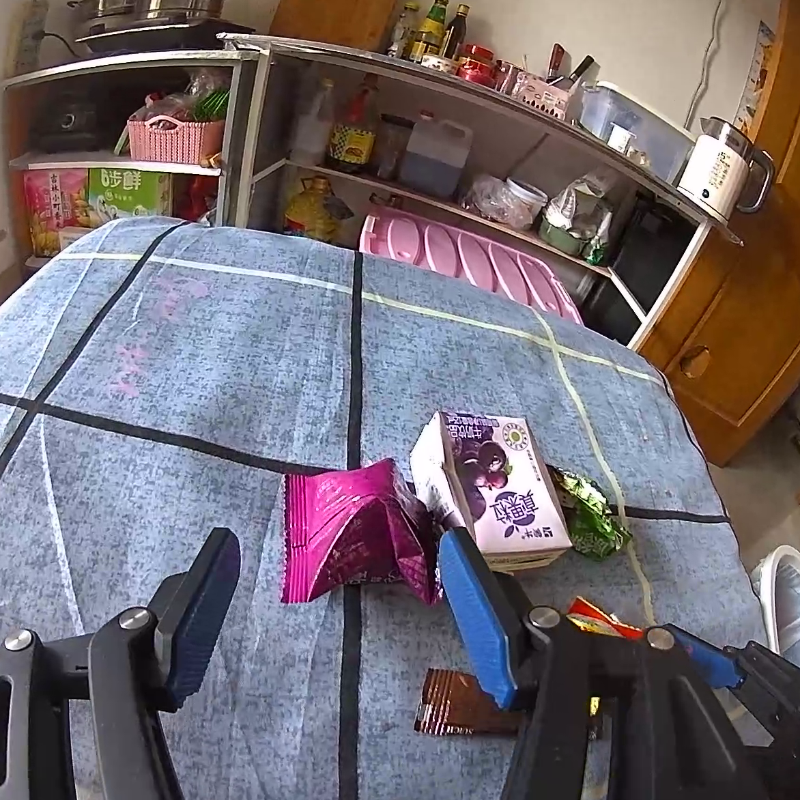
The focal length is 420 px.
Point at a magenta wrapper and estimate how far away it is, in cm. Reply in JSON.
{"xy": [356, 525], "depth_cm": 13.7}
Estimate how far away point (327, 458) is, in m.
0.196
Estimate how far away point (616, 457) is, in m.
0.247
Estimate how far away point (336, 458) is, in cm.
19.7
